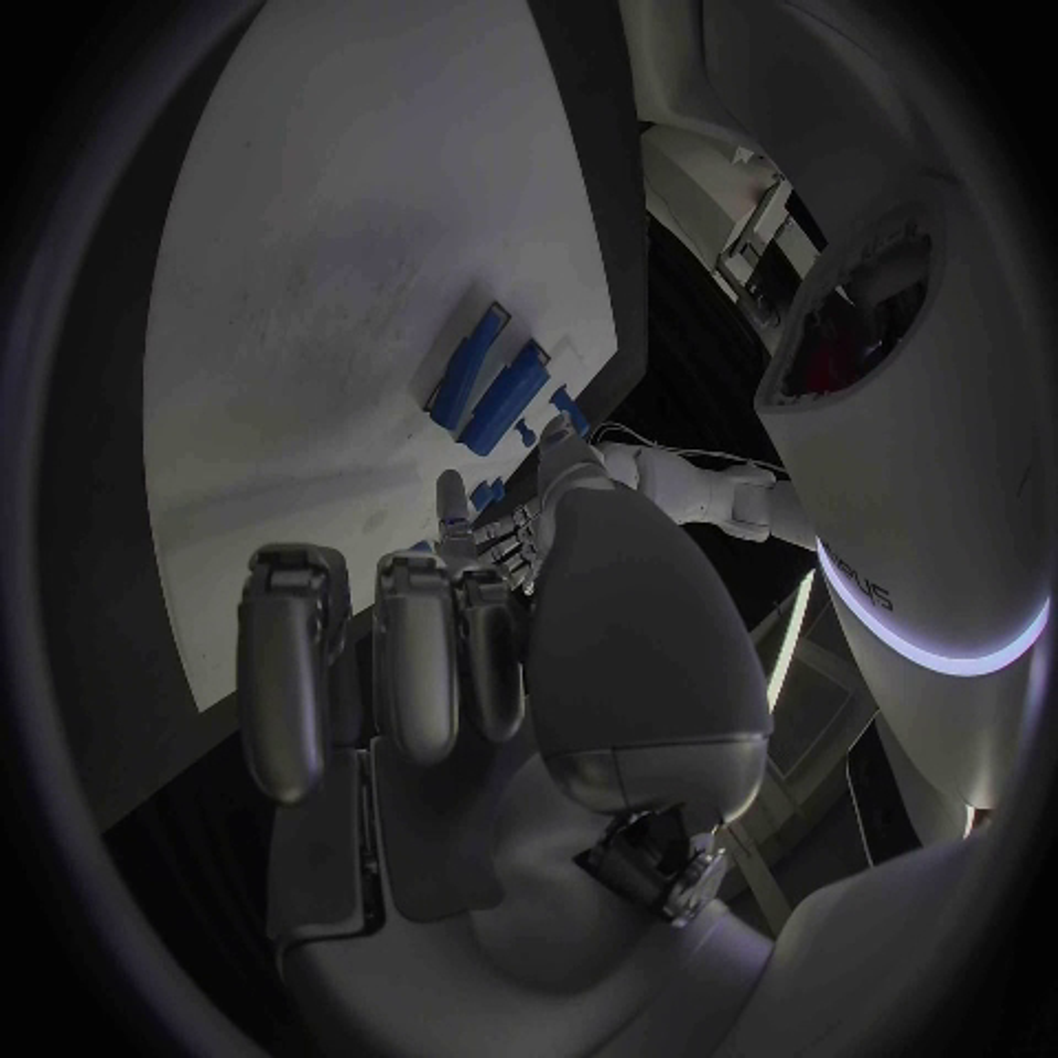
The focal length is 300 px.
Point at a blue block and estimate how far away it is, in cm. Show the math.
Location: (505, 402)
Edges: (489, 386), (523, 411)
Span in the image = sqrt((523 - 489)**2 + (411 - 386)**2) = 42 px
Real span ~ 2.3 cm
Depth = focal length * real span / span in the image = 300 * 2.3 / 42 = 16.4 cm
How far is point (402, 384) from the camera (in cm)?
13.1
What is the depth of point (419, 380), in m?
0.138
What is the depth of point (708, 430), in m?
1.126
